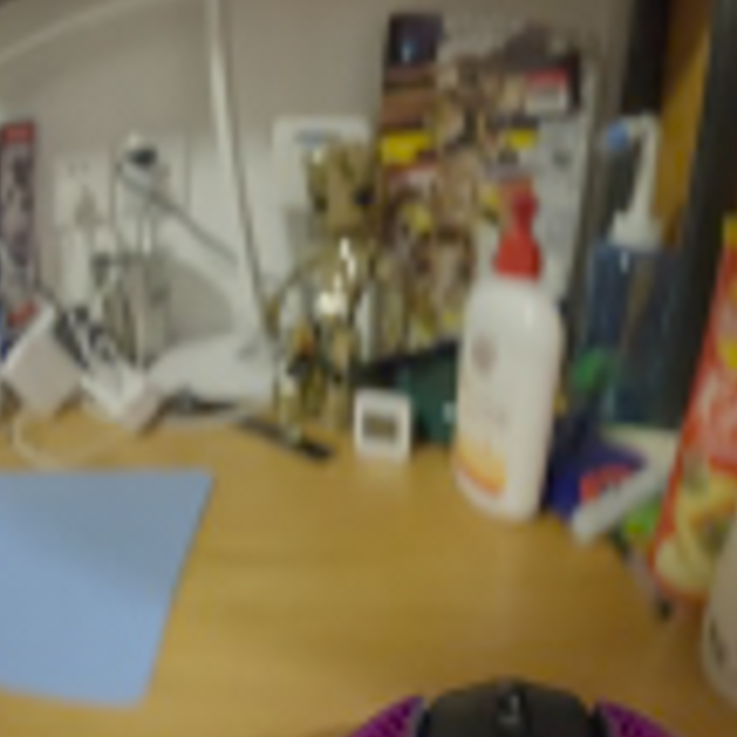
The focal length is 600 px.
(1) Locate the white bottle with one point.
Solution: (508, 385)
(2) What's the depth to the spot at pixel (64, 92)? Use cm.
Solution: 56.2 centimetres
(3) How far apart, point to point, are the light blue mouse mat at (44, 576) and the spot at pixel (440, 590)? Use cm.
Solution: 25.5 centimetres
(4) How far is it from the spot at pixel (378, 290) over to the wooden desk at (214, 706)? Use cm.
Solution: 38.7 centimetres
